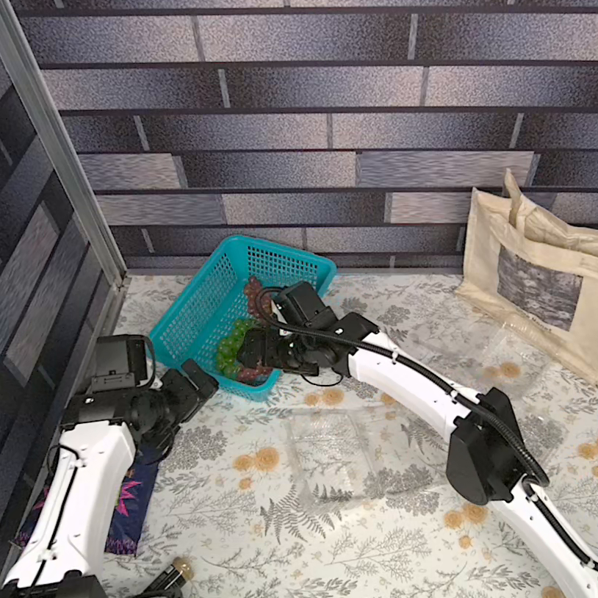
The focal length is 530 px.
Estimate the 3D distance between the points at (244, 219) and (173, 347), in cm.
32.5
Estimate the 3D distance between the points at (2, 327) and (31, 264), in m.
0.14
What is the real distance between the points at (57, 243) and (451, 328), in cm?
81.0
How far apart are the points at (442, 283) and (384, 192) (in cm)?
25.0
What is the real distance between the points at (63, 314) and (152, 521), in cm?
45.5
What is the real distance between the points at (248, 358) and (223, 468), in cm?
21.7
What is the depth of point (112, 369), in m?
0.64
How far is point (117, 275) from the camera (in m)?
1.26
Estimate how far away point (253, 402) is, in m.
1.02
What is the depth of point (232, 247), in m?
1.16
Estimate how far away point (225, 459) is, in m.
0.95
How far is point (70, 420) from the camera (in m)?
0.56
